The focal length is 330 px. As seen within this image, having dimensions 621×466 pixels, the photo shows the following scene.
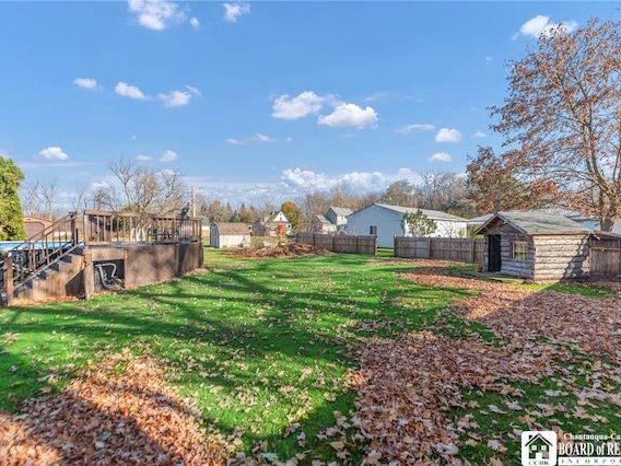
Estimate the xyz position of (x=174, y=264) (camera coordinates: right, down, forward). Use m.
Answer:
(-5.46, 1.25, 13.36)

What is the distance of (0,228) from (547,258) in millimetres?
28072

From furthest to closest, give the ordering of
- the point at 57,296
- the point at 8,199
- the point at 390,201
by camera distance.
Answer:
the point at 390,201 > the point at 8,199 > the point at 57,296

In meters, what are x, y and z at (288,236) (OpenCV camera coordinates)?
(-2.84, 0.49, 42.32)

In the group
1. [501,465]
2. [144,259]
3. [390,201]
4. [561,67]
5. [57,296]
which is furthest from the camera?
[390,201]

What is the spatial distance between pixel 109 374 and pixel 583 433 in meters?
5.70

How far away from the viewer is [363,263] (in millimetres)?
19551

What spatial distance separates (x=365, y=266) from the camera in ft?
58.0

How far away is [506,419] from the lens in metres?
3.51

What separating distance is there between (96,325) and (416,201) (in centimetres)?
5758

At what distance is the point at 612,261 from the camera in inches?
443

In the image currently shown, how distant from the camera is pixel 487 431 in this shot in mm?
3322

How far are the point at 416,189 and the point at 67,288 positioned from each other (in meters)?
60.9

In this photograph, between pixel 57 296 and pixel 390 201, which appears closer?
pixel 57 296

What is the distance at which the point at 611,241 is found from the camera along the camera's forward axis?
11.5 m

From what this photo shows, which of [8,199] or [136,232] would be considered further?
[8,199]

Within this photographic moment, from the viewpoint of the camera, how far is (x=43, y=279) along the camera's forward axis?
9.47 metres

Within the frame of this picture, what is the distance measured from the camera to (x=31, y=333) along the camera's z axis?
6.42 m

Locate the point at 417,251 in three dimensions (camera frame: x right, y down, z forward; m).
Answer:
(7.50, 1.27, 23.32)

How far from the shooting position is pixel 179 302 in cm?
916

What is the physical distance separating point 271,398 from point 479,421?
2.31 metres

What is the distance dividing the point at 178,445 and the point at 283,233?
32.1 meters

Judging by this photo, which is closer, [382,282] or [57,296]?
[57,296]
